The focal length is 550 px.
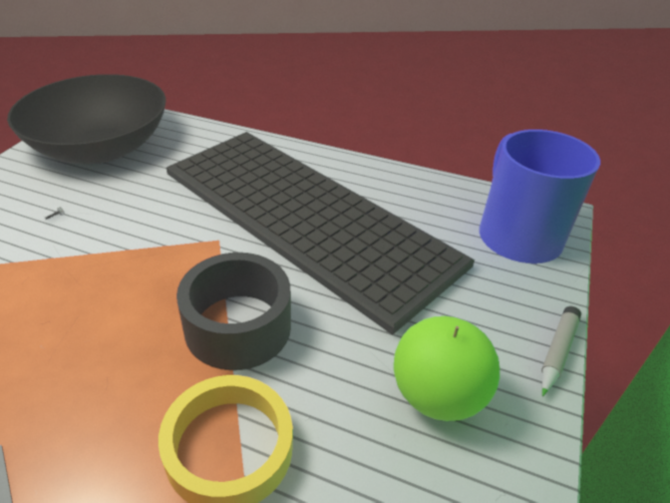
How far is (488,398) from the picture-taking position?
0.403 m

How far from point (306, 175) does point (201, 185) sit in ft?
0.409

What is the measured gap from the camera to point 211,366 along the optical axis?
45.8 cm

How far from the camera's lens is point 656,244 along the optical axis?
1.666 meters

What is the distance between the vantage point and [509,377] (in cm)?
46.9

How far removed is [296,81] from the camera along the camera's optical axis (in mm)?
2418

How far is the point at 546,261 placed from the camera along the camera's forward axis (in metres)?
0.582

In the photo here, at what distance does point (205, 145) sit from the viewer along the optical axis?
0.730 metres

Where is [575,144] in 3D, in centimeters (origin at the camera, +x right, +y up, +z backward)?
(24.1, 10.8, -56.6)

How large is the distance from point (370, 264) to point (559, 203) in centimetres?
18.6

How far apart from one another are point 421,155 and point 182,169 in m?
1.443

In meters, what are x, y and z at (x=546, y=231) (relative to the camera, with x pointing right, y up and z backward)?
(0.207, 0.020, -0.551)

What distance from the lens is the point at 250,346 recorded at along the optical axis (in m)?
0.442

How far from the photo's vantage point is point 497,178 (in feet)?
1.837

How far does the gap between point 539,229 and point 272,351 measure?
0.288m

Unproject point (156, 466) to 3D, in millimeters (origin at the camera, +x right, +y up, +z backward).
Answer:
(-130, -156, -390)

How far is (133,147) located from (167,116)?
141mm

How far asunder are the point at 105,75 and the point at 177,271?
0.377 meters
